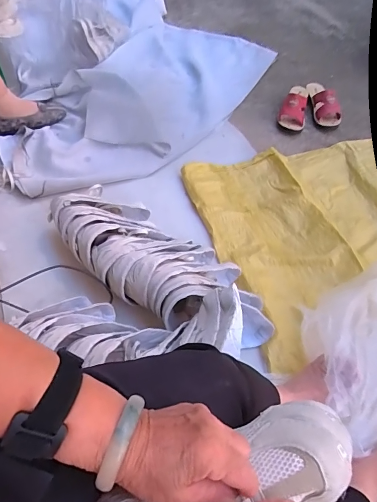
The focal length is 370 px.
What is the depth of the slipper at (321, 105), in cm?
124.5
